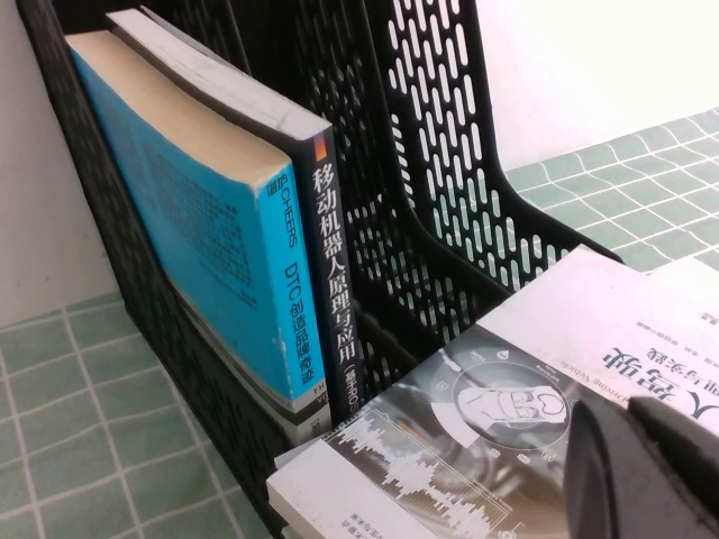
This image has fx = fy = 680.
pixel x=560, y=480 z-depth (centimetres): 26.4
which farther pixel x=27, y=235 vs pixel x=162, y=476: pixel x=27, y=235
sensor-to-pixel x=351, y=161 distance (centimetres): 46.2
closest between pixel x=400, y=72 and pixel x=528, y=359: pixel x=528, y=359
pixel x=564, y=204 observed depth (centimetres): 67.3
dist pixel x=27, y=235 to pixel x=560, y=480 (centimetres): 39.1
distance pixel x=351, y=161 to pixel x=528, y=359 (centimetres): 20.6
spatial distance pixel x=564, y=204 to pixel x=400, y=72 (centimetres): 26.3
